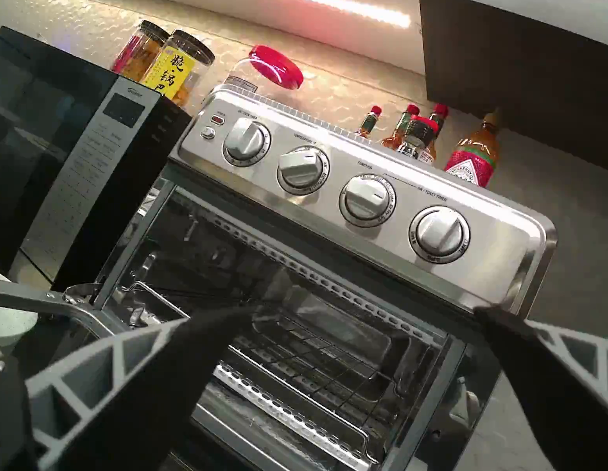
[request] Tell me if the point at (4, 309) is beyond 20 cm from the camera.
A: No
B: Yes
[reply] B
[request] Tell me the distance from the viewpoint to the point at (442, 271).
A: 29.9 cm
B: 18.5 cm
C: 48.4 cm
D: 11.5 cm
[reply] A
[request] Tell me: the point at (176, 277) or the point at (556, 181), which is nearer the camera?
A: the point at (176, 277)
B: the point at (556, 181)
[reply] A
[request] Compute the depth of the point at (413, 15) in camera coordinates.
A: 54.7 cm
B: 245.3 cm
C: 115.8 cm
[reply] A
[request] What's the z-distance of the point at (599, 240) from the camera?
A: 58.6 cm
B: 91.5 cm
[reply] A
